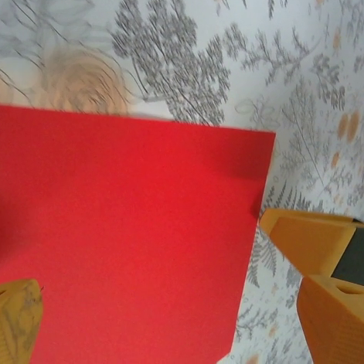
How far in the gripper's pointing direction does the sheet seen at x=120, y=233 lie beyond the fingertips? 0.049 meters along the approach axis.
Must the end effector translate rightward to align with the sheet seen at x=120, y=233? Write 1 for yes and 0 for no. 0
